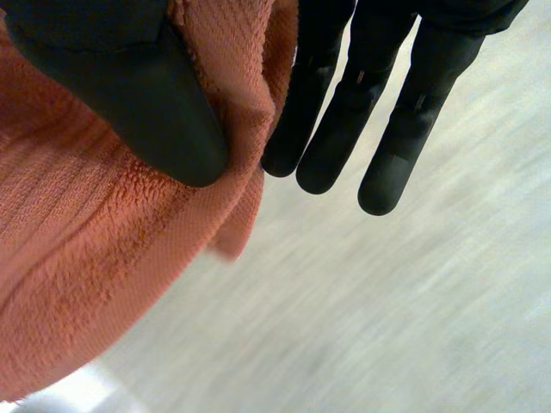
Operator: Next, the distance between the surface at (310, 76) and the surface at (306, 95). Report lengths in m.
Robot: I get 0.007 metres.
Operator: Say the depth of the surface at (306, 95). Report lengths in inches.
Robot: I'd say 5.2 inches.
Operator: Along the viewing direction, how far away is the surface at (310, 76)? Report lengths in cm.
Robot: 13.0 centimetres, roughly.
